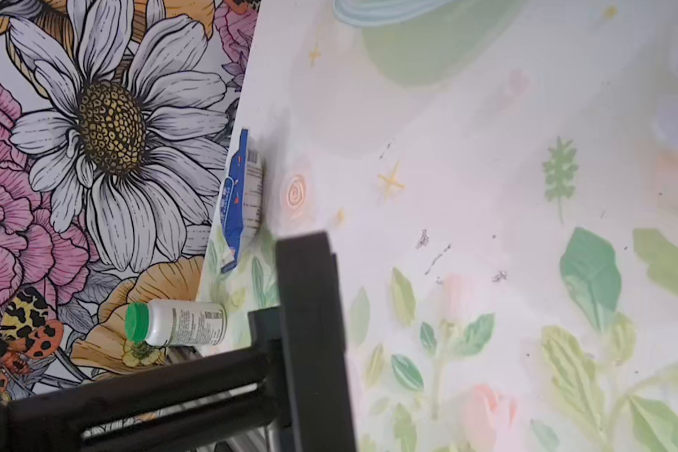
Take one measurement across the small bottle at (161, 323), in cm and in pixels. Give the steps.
Real size ≈ 11.0 cm
Endpoints: (126, 323), (227, 323)
Apparent size = 227 − 126 = 101 px
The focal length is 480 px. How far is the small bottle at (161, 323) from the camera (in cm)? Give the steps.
Distance from the camera = focal length × real size ÷ apparent size = 480 × 11.0 ÷ 101 = 52.3 cm
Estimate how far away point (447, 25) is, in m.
0.36
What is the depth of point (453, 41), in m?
0.35
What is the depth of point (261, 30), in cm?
57.7
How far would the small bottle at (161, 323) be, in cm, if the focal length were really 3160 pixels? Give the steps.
Distance from the camera = focal length × real size ÷ apparent size = 3160 × 11.0 ÷ 101 = 344.2 cm
